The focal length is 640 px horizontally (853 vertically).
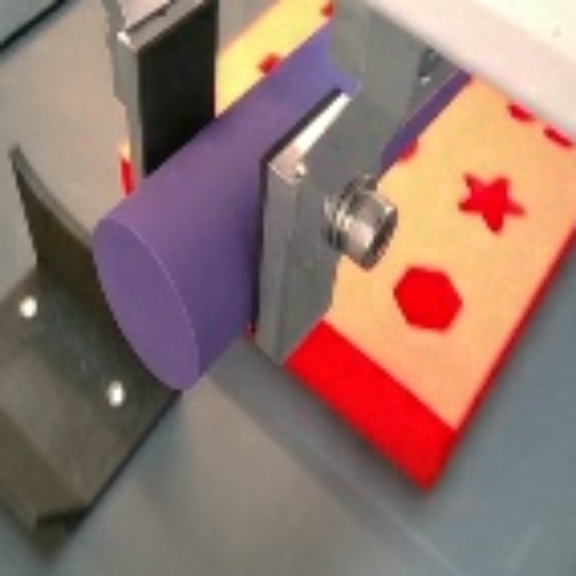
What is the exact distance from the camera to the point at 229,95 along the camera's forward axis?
0.42 m

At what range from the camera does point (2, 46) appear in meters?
0.51

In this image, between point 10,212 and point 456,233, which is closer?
point 456,233

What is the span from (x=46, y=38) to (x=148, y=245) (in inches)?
18.38

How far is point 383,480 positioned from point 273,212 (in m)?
0.25

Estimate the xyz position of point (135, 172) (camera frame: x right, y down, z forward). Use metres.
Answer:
(-0.035, -0.020, 0.145)

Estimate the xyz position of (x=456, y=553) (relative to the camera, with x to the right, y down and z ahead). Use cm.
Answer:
(8.5, 10.2, 32.6)

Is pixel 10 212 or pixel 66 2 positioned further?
pixel 66 2

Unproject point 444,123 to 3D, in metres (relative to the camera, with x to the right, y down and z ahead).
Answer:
(0.094, -0.075, 0.416)

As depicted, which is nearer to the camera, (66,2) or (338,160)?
(338,160)

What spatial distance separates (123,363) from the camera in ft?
1.18

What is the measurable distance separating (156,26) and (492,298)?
25.8 cm

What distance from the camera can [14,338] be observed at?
14.23 inches

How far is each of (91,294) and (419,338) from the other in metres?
0.18

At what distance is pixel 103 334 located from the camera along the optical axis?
1.205 ft

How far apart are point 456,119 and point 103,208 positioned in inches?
9.15

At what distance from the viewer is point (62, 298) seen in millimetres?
379

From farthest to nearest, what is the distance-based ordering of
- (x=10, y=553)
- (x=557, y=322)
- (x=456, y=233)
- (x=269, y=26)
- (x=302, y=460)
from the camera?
(x=269, y=26), (x=557, y=322), (x=456, y=233), (x=302, y=460), (x=10, y=553)

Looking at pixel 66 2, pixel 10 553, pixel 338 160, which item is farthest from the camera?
pixel 66 2

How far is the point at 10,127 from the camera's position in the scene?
1.529ft

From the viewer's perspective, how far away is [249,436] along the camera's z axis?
34.9 centimetres

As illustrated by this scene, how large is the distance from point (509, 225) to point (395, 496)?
131 mm

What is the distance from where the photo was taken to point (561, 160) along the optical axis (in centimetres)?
40.6
